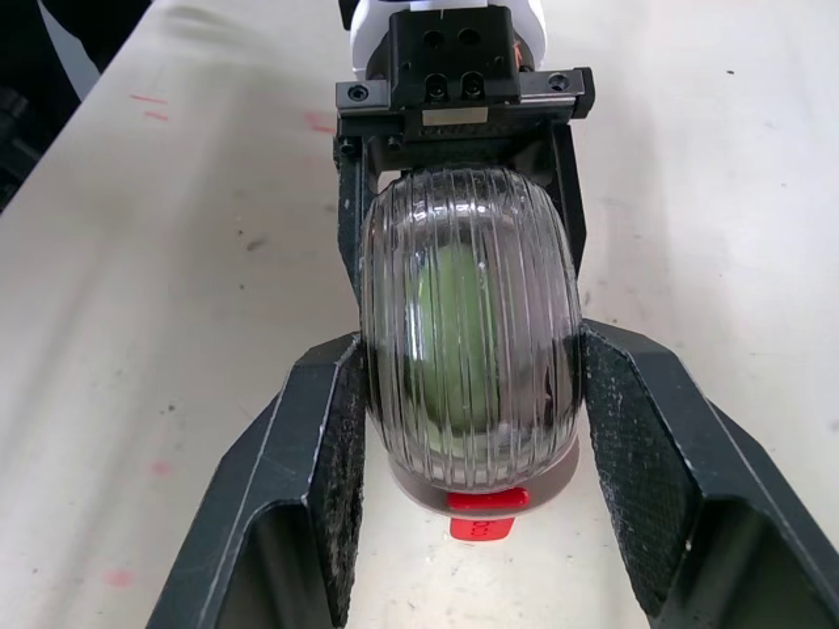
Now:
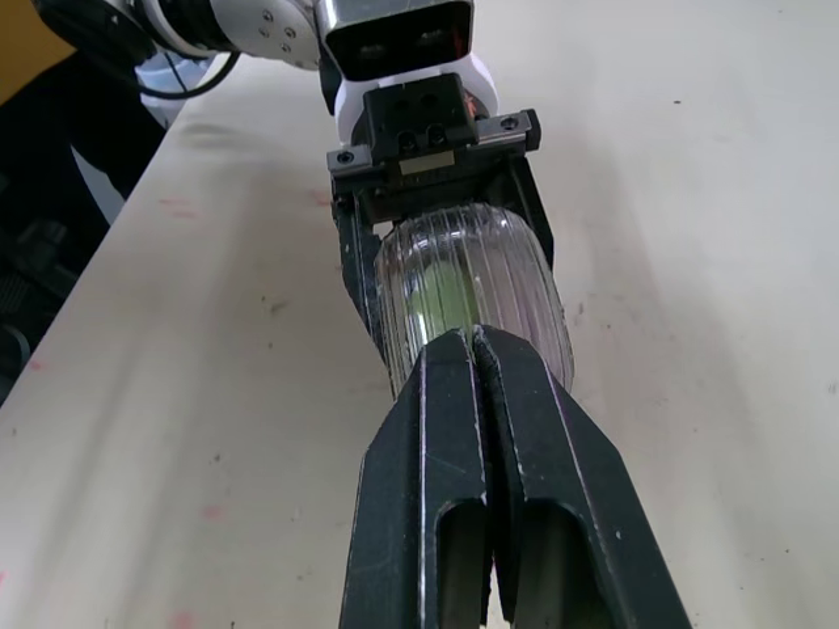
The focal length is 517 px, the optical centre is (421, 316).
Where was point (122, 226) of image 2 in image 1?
[84, 119]
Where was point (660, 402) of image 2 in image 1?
hidden
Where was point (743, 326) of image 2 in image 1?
[757, 343]
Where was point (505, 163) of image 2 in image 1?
[545, 129]
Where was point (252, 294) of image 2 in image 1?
[227, 224]
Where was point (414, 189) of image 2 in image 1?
[429, 144]
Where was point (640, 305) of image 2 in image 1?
[652, 304]
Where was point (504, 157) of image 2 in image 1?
[544, 122]
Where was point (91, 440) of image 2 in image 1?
[31, 370]
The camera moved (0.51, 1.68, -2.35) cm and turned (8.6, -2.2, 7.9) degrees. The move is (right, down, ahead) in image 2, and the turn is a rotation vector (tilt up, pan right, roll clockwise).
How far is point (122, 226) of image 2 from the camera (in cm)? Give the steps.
Same point in image 1: (84, 119)
Lens distortion: small
Without the rotation = (84, 119) rotated by (-8.6, 2.2, -7.9) degrees = (106, 250)
Parallax in y = 250 - 226 = 24 px
Pixels from centre = 250 - 316 = -66 px
Depth = (focal length * move down - pixels from centre * move ahead) / parallax = (517 * 1.68 - (-66) * (-2.35)) / 24 = (868.56 - 155.1) / 24 = 713.46 / 24 = 29.7 cm
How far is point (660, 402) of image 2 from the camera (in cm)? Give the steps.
Same point in image 1: hidden, so can't triangulate
Depth by eye ≈ 19.7 cm
